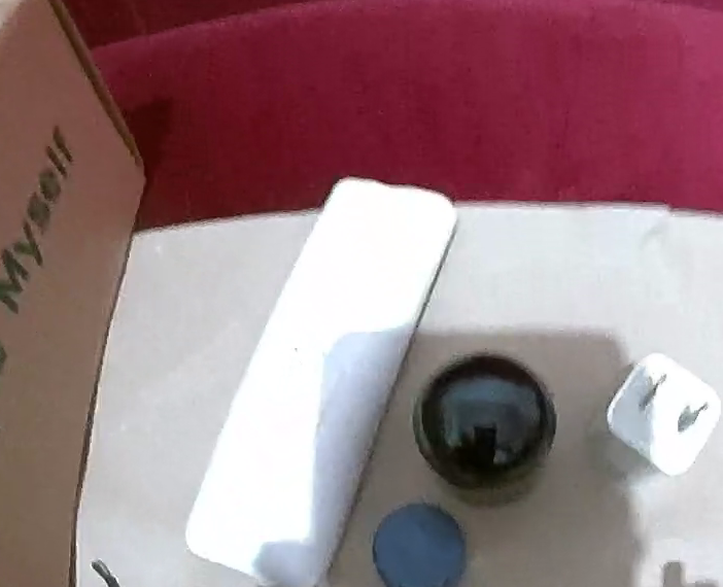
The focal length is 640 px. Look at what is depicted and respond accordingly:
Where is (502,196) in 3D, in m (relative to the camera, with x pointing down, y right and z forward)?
(-0.038, 0.051, 0.235)

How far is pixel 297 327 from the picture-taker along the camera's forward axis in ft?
0.65

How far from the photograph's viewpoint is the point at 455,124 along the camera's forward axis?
261 mm

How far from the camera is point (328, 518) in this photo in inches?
6.69

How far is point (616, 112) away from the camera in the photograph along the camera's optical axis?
0.25 m

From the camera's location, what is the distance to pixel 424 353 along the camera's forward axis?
204 mm

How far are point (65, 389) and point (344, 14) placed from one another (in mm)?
241

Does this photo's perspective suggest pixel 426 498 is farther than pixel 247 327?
No

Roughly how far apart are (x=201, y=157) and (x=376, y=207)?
4.08 inches

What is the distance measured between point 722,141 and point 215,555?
9.93 inches

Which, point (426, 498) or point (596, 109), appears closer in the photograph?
point (426, 498)

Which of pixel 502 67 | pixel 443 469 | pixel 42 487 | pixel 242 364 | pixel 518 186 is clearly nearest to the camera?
pixel 443 469

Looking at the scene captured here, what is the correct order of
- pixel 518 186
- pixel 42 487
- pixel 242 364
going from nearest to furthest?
pixel 42 487
pixel 242 364
pixel 518 186

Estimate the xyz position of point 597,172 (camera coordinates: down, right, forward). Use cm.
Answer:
(-5.1, 8.9, 23.5)

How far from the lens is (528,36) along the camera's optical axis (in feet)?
0.97

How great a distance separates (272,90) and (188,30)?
0.366 feet

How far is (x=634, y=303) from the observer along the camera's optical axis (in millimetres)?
199

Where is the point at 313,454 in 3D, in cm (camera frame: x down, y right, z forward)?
(4.5, -1.4, 17.6)

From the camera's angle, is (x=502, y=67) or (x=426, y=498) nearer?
(x=426, y=498)

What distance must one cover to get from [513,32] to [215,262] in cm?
18.3

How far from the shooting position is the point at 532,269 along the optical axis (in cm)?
21.1

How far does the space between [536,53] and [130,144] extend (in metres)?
0.18

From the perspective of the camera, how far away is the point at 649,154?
0.24 m
